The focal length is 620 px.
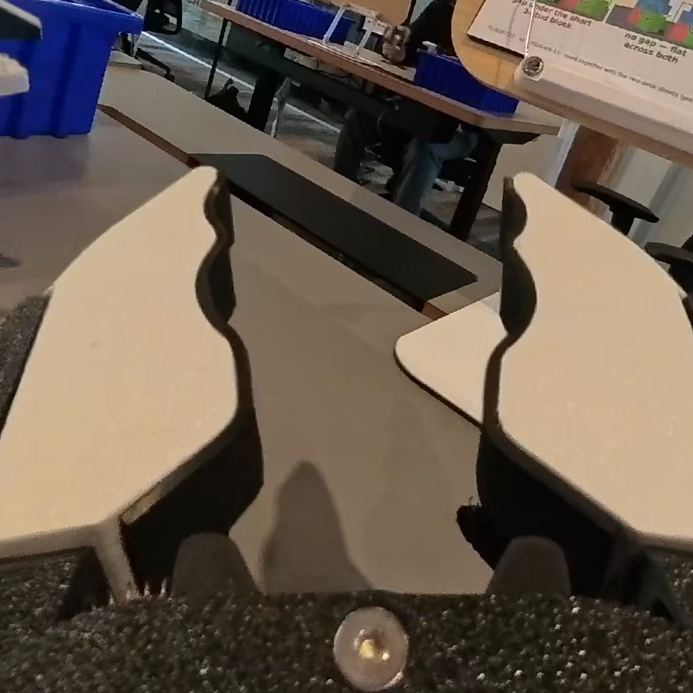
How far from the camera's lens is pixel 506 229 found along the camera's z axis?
0.115 metres

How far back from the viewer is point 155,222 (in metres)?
0.105

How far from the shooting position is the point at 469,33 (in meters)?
0.352

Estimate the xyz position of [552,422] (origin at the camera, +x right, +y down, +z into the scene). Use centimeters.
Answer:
(2.4, 0.7, 7.4)

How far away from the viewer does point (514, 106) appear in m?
1.940

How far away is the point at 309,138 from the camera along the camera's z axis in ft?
13.151

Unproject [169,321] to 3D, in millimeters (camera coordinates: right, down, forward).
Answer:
(-24, -5, 88)

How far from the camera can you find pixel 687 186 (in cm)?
326.1

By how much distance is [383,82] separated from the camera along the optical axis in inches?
67.07

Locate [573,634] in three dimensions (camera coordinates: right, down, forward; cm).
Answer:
(1.8, 2.1, 5.4)

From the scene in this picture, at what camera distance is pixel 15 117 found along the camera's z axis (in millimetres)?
420

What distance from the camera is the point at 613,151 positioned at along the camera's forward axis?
2210 mm
